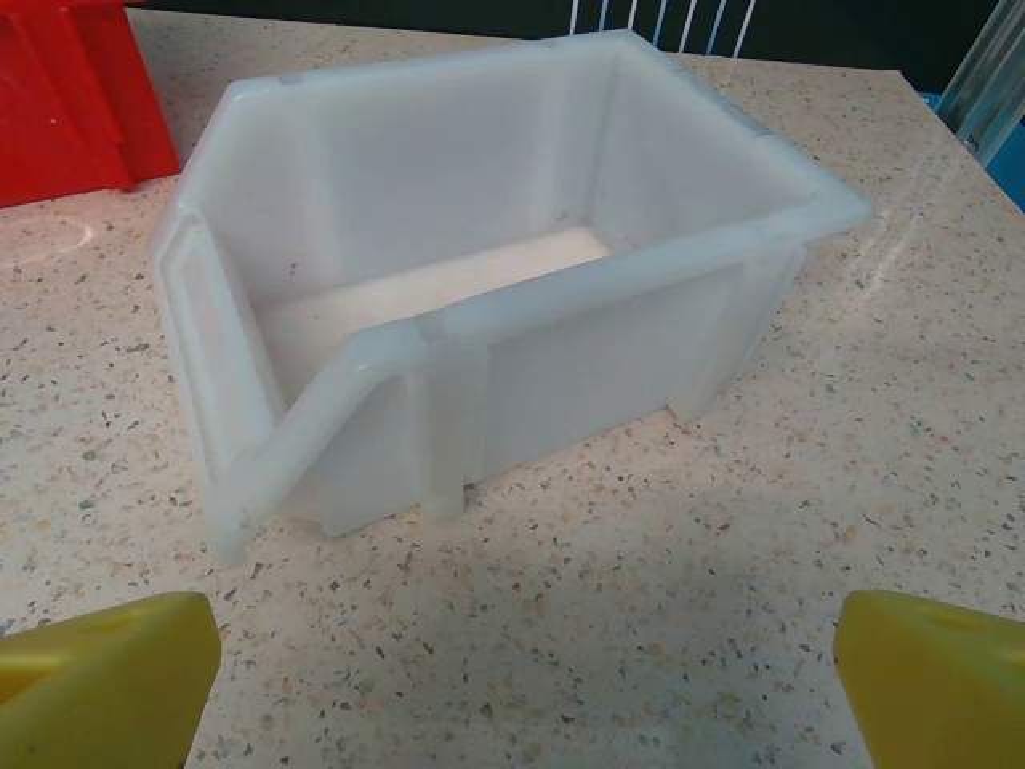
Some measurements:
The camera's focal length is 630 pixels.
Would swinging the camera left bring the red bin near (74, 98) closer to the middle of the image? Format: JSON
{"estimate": "yes"}

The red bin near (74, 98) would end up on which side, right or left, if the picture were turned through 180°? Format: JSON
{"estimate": "right"}

